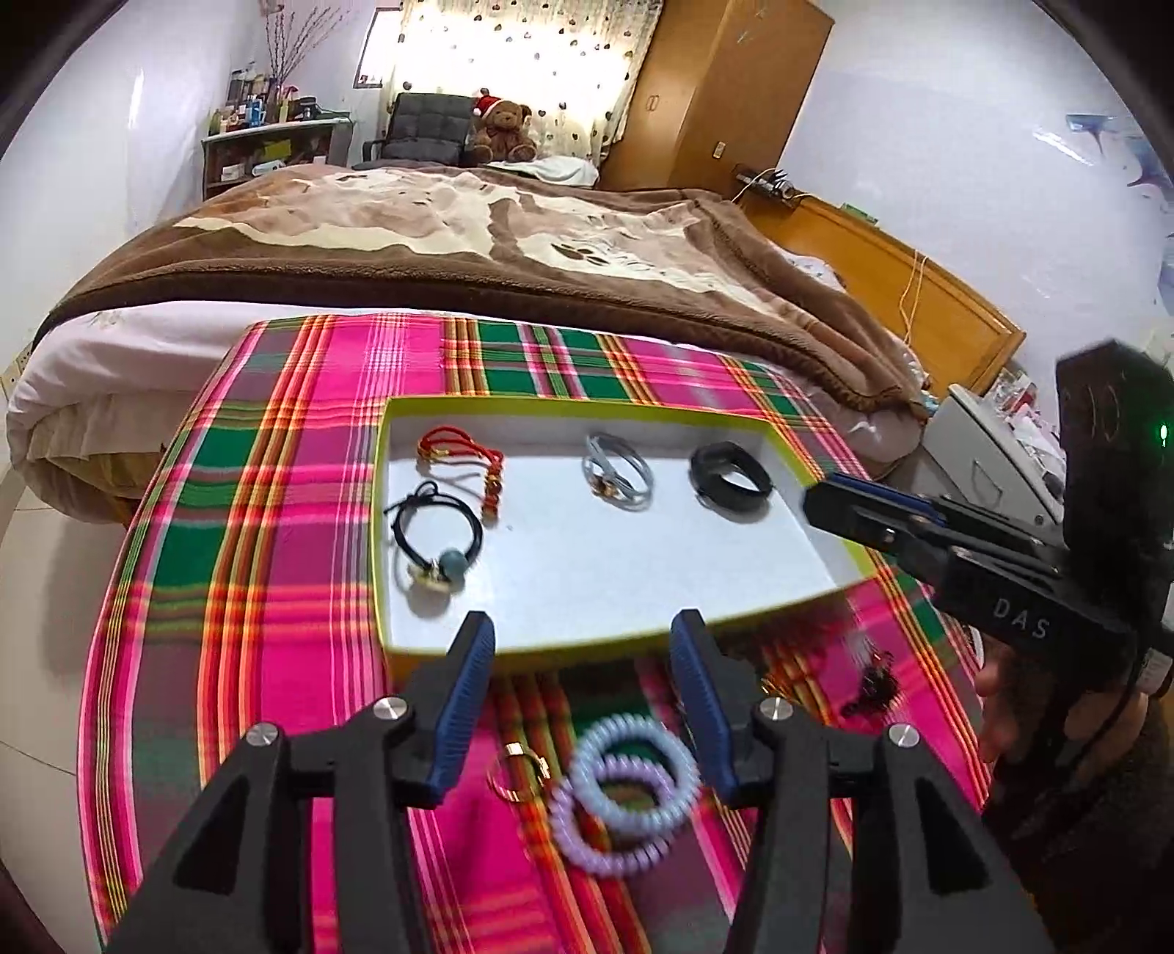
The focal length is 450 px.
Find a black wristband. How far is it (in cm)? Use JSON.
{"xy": [711, 461], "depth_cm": 30.4}
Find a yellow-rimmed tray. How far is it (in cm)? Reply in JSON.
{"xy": [577, 577], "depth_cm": 22.1}
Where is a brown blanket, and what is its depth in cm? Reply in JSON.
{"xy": [666, 263], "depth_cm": 103.5}
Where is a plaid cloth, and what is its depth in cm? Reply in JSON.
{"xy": [238, 617], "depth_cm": 15.3}
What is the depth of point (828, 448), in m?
0.403
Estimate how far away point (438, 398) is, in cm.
24.0
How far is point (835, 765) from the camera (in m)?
0.060
